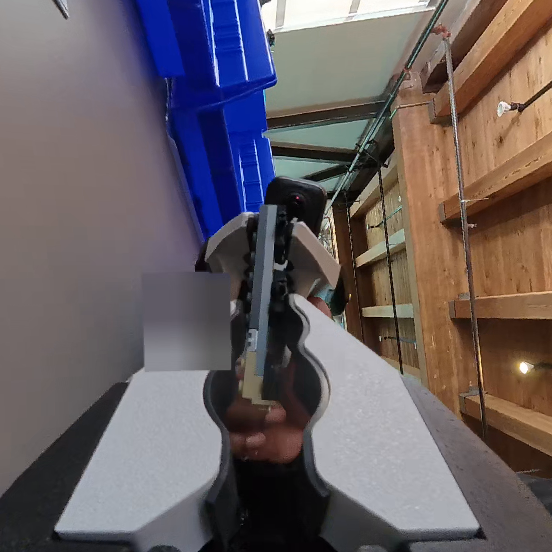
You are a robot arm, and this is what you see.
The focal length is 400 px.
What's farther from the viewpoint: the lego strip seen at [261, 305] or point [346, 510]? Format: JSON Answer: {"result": "lego strip seen at [261, 305]"}
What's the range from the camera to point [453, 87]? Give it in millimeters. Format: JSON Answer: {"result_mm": 4867}
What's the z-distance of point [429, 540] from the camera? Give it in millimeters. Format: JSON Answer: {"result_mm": 57}
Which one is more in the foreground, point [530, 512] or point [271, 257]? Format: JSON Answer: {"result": "point [530, 512]"}
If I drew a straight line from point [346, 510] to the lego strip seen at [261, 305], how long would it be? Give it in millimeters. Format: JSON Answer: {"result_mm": 82}
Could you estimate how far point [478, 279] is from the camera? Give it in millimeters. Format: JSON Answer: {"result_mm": 5068}
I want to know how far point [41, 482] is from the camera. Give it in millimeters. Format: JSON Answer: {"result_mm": 65}
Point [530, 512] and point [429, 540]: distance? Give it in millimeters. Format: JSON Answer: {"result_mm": 19}
